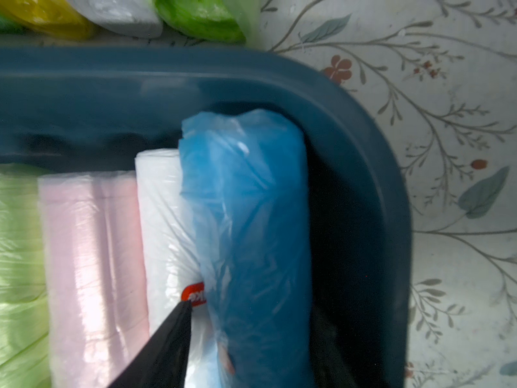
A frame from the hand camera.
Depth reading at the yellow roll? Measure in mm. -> In this image, the depth of the yellow roll is roughly 114 mm.
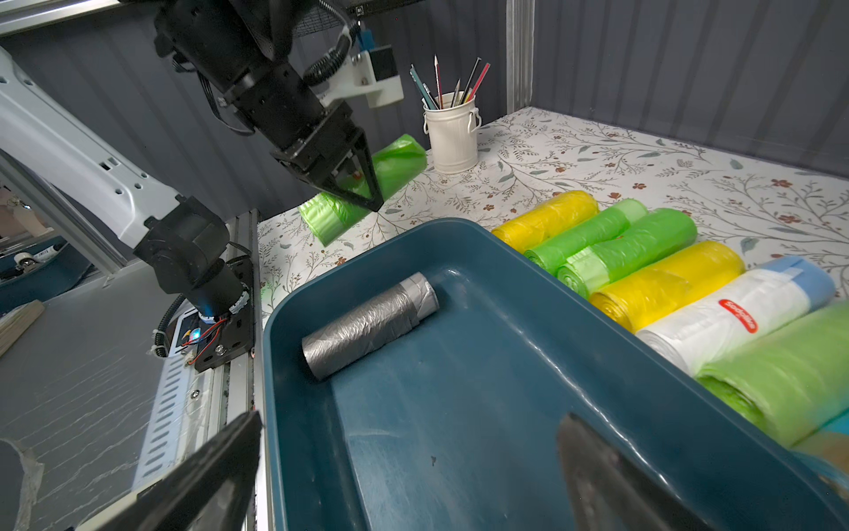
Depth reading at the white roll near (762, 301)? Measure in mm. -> In this image, the depth of the white roll near (762, 301) is roughly 232 mm.
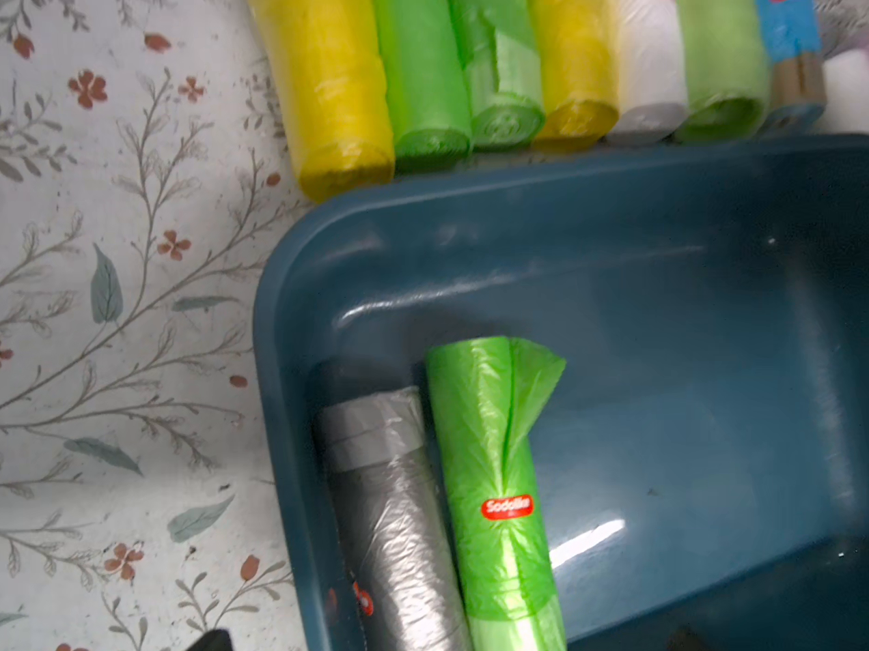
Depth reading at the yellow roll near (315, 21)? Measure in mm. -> In this image, the depth of the yellow roll near (315, 21) is roughly 200 mm.
